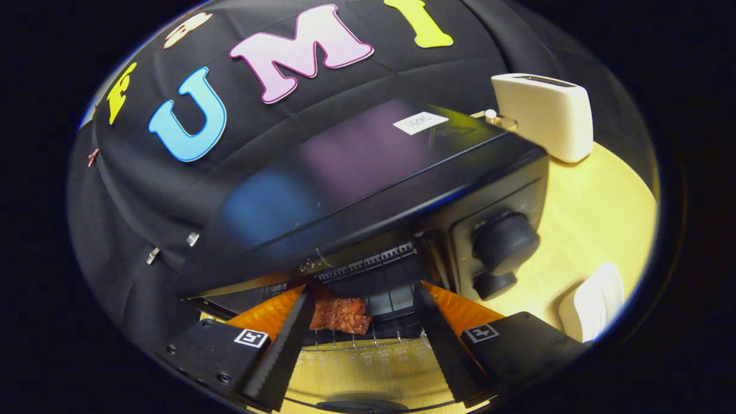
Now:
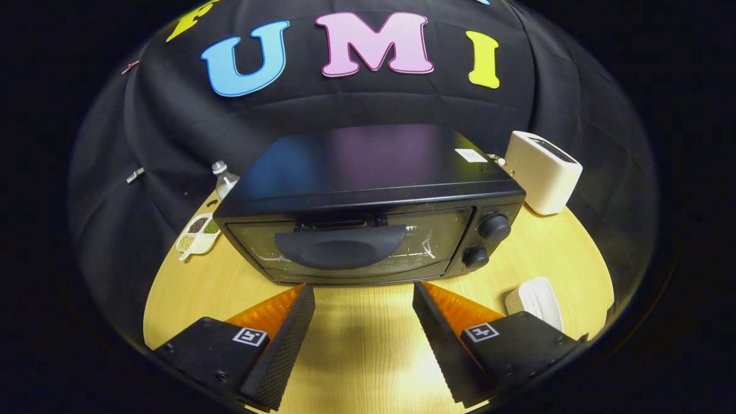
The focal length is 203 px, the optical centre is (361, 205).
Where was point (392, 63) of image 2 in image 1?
[327, 62]
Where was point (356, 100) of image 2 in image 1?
[312, 115]
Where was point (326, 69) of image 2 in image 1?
[266, 97]
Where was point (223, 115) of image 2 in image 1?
[199, 179]
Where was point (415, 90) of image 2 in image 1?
[367, 78]
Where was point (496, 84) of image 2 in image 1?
[449, 40]
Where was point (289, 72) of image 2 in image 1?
[234, 114]
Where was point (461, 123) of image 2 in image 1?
[436, 92]
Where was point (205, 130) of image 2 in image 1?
[191, 198]
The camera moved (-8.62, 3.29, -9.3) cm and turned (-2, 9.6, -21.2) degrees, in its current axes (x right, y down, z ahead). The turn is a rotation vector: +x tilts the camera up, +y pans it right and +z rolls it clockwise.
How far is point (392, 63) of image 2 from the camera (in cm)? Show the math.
In image 1: (327, 62)
Lens distortion: too large to triangulate
Estimated depth: about 49.6 cm
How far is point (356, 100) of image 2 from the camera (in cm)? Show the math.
In image 1: (312, 115)
Lens distortion: too large to triangulate
Estimated depth: about 58.2 cm
